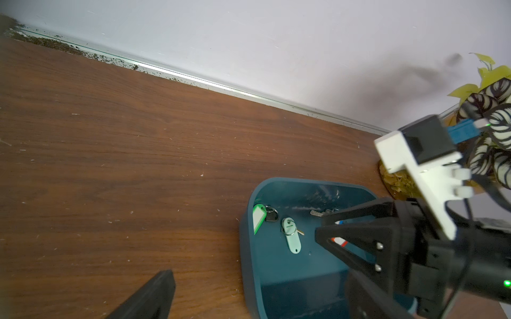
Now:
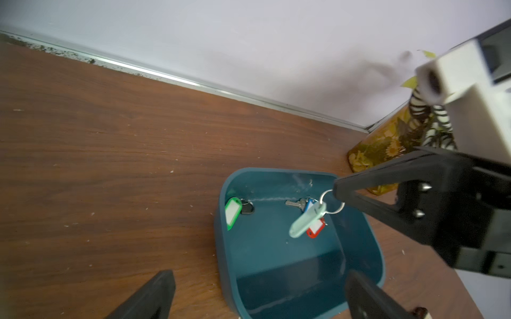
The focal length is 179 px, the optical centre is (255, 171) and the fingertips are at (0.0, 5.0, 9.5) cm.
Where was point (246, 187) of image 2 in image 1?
[273, 195]
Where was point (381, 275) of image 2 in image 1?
[412, 303]
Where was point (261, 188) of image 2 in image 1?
[287, 197]
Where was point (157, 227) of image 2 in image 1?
[187, 229]
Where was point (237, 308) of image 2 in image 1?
[260, 315]
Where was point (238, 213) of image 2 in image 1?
[263, 220]
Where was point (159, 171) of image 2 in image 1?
[190, 174]
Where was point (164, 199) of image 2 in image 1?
[193, 202]
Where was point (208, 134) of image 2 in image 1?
[236, 138]
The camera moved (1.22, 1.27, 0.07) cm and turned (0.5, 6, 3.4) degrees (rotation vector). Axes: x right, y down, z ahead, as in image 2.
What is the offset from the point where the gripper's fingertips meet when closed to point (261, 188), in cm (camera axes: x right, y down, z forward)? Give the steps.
Match in image 1: (287, 197)
Lens distortion: small
With the camera's turn undone = (287, 197) rotated by (-0.5, -6, -3.4) degrees = (269, 197)
Shift in y = 197 - 188 = 9 px, too small to triangulate
Depth ≈ 27.2 cm
Right of the camera ≈ 0.9 cm
Down from the camera ≈ 2.4 cm
From the fingertips = (right, down, depth) - fingertips = (0.9, 2.4, 27.2) - (0.0, 5.0, 9.5) = (0.9, -2.6, 17.7) cm
Between the fingers? no
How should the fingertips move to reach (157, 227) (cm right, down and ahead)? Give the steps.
Match in image 1: (187, 229)
Lens distortion: small
With the camera's turn undone = (187, 229) rotated by (-0.5, -6, -3.4) degrees = (168, 238)
Shift in x = 168 - 157 = 11 px
Pixels from centre = 168 - 255 = -87 px
Depth = (focal length * move right - pixels from centre * move ahead) / shift = (179 * 1.22 - (-87) * 0.07) / 11 = (218.38 - (-6.09)) / 11 = 224.47 / 11 = 20.4 cm
Right of the camera ≈ -11.2 cm
Down from the camera ≈ 5.9 cm
From the fingertips = (right, down, depth) - fingertips = (-11.2, 5.9, 20.4) - (0.0, 5.0, 9.5) = (-11.2, 0.9, 10.9) cm
Between the fingers? no
